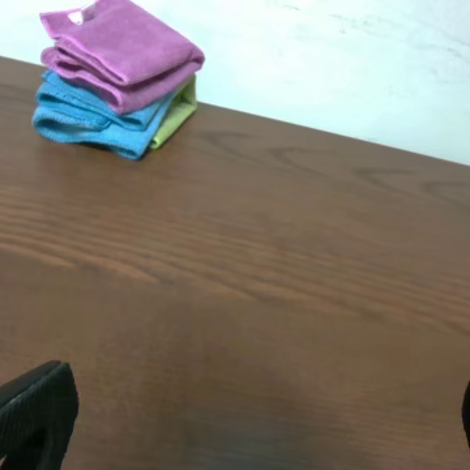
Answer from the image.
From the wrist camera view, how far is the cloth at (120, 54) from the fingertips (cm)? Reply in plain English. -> The distance from the fingertips to the cloth at (120, 54) is 40.6 cm.
